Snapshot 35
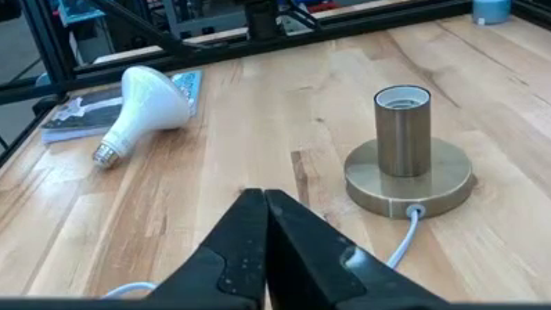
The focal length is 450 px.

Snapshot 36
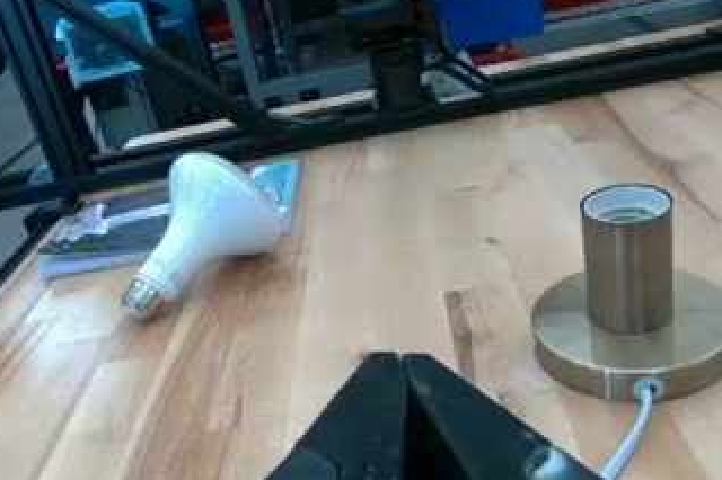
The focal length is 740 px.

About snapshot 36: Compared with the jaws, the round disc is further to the right in the image.
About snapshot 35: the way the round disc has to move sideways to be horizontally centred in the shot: left.
